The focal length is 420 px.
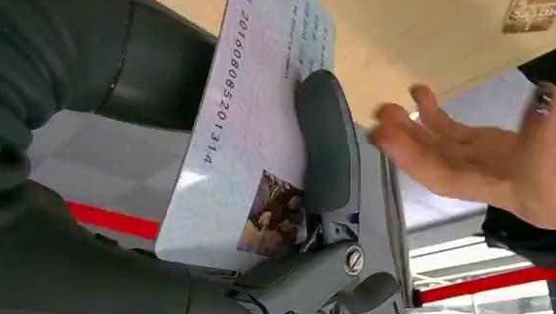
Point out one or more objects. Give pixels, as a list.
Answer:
- card [249, 128]

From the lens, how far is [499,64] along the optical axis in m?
0.515

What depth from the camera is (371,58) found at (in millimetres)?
515

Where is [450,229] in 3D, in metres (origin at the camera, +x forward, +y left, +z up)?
(3.375, -1.455, -0.608)

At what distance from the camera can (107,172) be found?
2.640 meters

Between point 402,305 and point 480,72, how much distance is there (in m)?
0.969

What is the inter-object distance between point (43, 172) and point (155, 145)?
2.773 ft

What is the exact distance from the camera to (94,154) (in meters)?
2.434

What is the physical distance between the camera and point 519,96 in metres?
1.898

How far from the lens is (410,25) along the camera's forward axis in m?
0.466

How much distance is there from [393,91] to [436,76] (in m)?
0.061

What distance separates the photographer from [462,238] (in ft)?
10.701

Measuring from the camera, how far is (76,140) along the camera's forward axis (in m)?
2.290

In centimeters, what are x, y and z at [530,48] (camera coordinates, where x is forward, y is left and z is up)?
(48.5, -30.7, 13.2)
